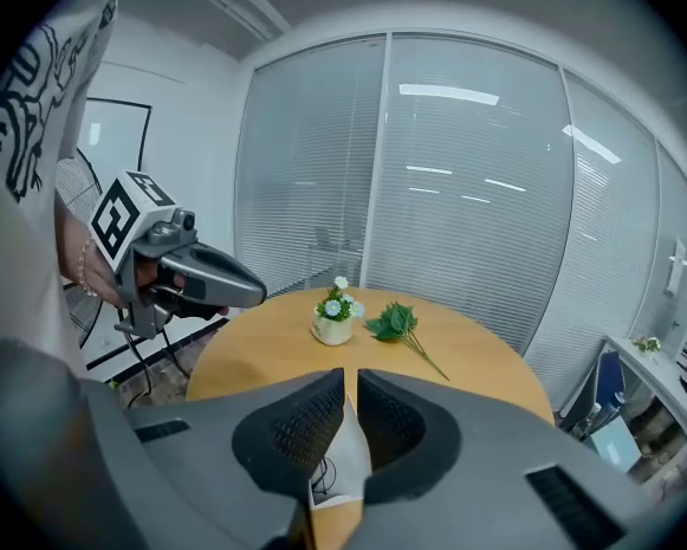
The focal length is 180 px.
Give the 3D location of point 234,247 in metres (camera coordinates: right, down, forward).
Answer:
(-0.949, -0.241, 1.422)

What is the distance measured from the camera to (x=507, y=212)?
0.681 m

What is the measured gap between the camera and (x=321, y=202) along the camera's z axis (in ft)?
3.425

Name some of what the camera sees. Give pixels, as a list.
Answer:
- case (339, 465)

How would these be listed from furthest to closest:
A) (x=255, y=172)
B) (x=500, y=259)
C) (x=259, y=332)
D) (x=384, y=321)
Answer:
(x=255, y=172), (x=500, y=259), (x=384, y=321), (x=259, y=332)

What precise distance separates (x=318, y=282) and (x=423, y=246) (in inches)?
26.70

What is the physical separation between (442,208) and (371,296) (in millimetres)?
579

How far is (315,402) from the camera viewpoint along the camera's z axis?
2.87 inches

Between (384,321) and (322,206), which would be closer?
(384,321)

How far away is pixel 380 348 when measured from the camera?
1.615 ft

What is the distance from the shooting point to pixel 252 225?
1288 mm

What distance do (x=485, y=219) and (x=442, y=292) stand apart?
1.465ft

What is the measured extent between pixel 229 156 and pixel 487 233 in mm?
1936

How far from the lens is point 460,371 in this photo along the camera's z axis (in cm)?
39.6

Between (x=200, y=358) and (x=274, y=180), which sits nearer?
(x=200, y=358)

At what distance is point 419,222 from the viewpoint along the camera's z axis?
2.841 ft

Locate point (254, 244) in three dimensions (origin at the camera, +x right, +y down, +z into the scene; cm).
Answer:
(-69.4, -24.2, 131.3)

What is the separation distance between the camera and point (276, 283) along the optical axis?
4.291 ft
